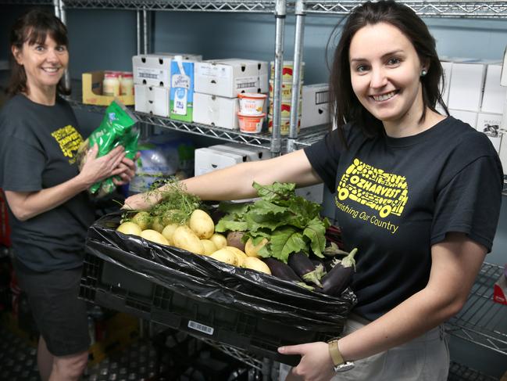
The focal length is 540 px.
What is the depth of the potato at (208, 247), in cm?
140.7
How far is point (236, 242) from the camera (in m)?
1.431
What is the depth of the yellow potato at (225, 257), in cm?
132.6
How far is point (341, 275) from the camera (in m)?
1.257
